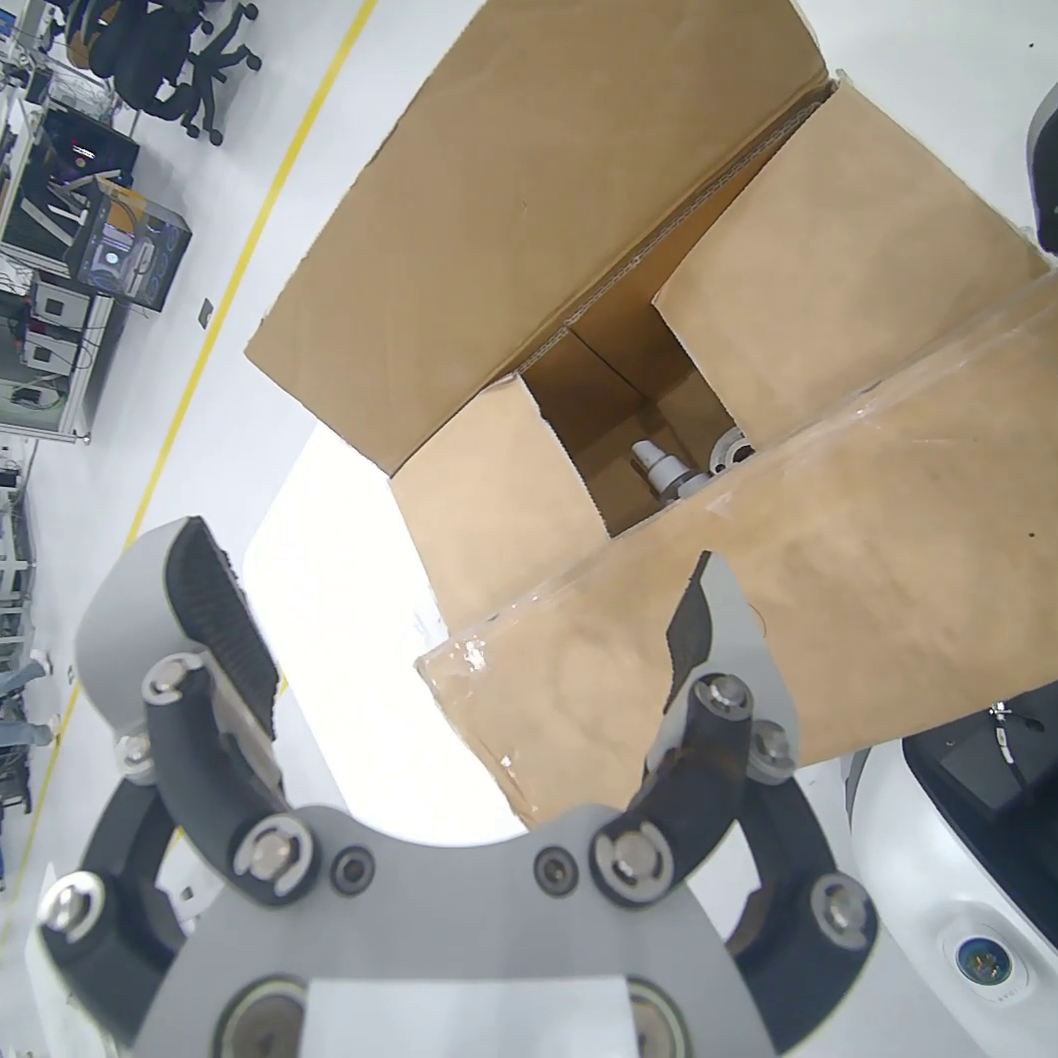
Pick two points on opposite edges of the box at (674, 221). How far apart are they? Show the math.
Real span ≈ 30.4 cm
Opposite edges: (392, 481), (829, 79)
Span in the image = √((829 − 392)² + (481 − 79)²) = 594 px
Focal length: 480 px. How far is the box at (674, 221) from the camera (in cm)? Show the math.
Distance from the camera = focal length × real span / span in the image = 480 × 30.4 / 594 = 24.6 cm
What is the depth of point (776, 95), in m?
0.20
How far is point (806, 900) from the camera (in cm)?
6.4
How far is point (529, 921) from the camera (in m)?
0.06
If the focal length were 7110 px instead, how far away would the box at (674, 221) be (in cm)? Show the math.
Distance from the camera = focal length × real span / span in the image = 7110 × 30.4 / 594 = 363.9 cm
